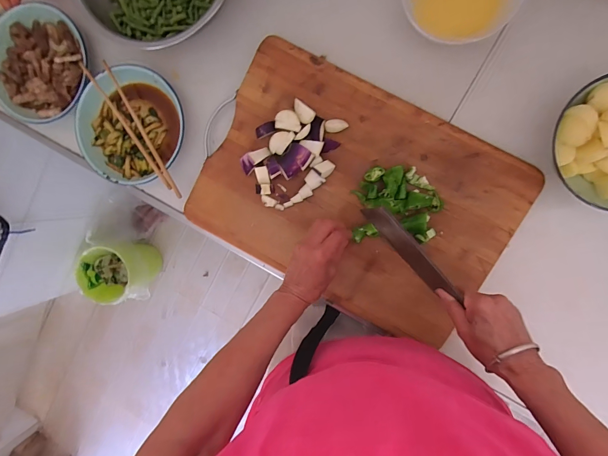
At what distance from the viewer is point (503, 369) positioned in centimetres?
35.1

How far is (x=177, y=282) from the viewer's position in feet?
4.275

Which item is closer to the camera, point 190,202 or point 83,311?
point 190,202

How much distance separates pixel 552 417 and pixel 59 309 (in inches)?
65.21

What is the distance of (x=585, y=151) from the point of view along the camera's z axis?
425 mm

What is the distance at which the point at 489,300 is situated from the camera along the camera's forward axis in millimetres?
375

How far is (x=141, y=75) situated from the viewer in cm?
52.0

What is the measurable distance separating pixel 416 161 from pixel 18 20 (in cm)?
68.6

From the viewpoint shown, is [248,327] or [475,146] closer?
[248,327]

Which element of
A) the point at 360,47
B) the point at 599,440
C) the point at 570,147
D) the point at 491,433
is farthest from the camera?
the point at 360,47

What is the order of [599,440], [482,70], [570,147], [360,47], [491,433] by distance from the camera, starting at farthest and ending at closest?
1. [360,47]
2. [482,70]
3. [570,147]
4. [599,440]
5. [491,433]

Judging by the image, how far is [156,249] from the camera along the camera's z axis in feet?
4.174

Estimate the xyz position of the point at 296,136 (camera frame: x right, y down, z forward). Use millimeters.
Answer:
(-12, -137, 490)

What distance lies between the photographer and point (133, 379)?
4.485 ft

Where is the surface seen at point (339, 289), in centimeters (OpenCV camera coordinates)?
(5.7, 9.9, 52.1)

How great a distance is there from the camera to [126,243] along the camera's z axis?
1.181 meters

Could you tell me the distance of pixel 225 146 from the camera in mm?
523

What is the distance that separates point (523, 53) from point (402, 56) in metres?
0.169

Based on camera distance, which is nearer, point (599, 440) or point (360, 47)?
point (599, 440)

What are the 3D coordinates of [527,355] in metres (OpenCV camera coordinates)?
(0.240, 0.137, 0.350)

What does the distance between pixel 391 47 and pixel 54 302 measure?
156.0 cm

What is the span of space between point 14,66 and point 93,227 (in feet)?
2.085

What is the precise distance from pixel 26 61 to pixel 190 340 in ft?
3.576
